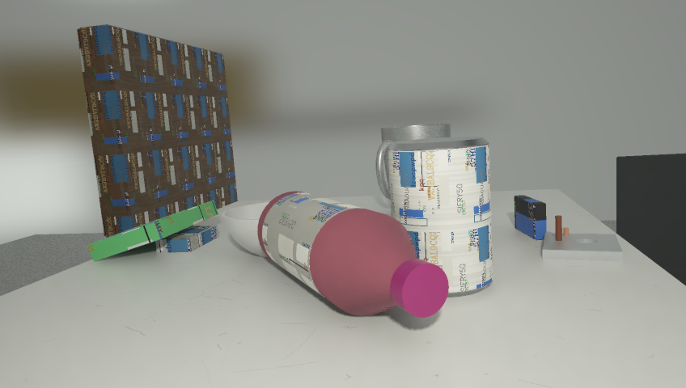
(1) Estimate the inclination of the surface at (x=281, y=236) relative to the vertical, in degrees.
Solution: 16 deg
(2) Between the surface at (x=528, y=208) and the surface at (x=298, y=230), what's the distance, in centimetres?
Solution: 26.5 cm
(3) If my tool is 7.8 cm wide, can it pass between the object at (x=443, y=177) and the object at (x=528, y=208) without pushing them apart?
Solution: yes
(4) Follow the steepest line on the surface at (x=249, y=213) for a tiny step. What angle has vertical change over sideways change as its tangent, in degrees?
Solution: 72 deg
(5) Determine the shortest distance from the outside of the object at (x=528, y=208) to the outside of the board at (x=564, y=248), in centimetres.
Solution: 0.5 cm
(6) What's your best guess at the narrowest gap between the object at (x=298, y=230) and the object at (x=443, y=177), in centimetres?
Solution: 0.4 cm
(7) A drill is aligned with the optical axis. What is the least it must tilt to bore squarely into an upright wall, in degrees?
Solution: 8 deg
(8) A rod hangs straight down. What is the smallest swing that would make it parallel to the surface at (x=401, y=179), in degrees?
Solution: 0 deg
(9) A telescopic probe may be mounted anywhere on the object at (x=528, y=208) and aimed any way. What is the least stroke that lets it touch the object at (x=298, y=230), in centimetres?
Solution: 19.0 cm
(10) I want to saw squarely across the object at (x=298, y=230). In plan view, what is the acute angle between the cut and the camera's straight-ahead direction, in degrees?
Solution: 66 deg
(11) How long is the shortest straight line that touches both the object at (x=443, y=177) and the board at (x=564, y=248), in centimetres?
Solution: 6.9 cm
